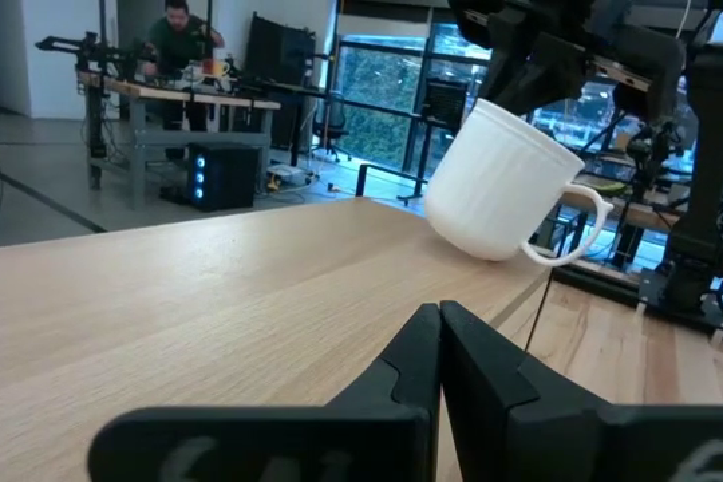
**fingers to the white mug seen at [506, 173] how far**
Roughly 0.180 m.

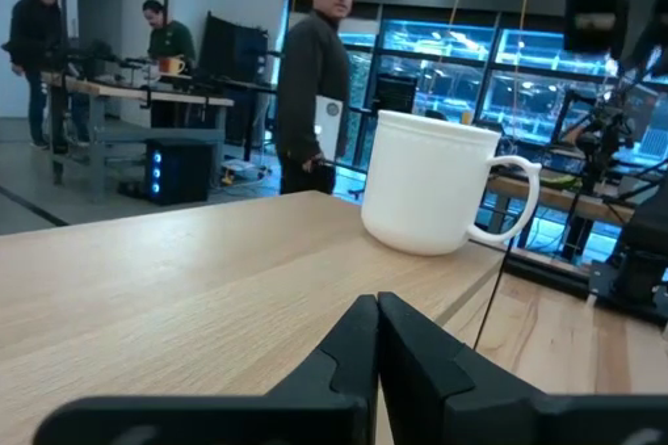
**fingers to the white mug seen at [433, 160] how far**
Roughly 0.174 m.

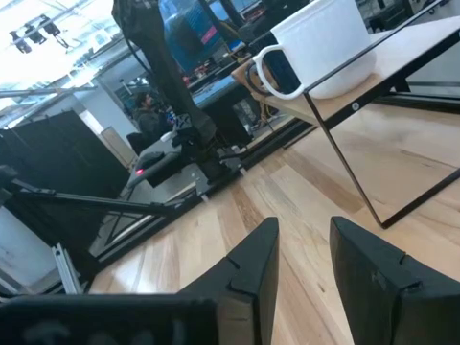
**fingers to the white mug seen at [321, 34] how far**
Roughly 0.237 m.

